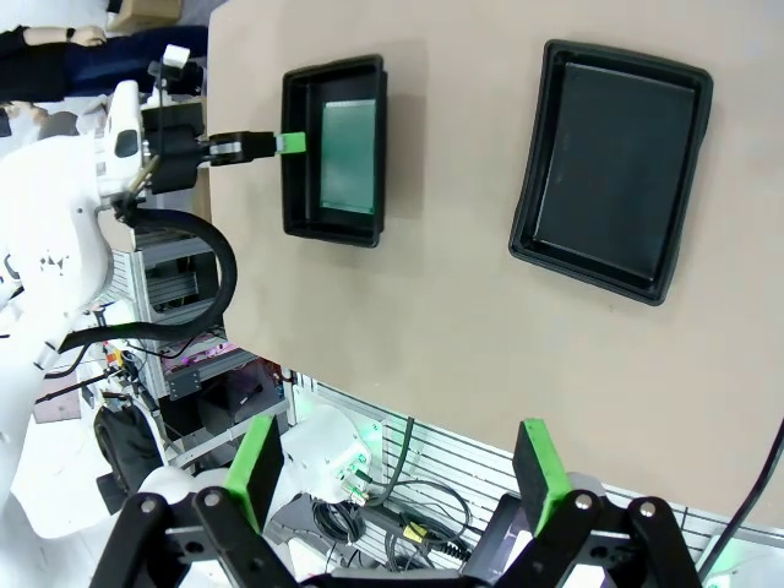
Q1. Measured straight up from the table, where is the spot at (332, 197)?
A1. Its height is 0.021 m.

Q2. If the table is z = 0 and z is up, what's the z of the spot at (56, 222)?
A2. It's 0.309 m up.

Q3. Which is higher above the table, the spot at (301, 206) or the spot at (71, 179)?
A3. It's the spot at (71, 179).

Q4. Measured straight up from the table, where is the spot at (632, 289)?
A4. Its height is 0.029 m.

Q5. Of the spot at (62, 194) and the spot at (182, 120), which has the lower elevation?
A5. It's the spot at (182, 120).

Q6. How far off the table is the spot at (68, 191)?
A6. It's 0.294 m up.

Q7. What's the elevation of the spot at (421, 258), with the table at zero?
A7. Its height is 0.000 m.

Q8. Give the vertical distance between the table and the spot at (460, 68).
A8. It's 0.000 m up.

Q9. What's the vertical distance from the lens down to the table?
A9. The camera is at 0.382 m.

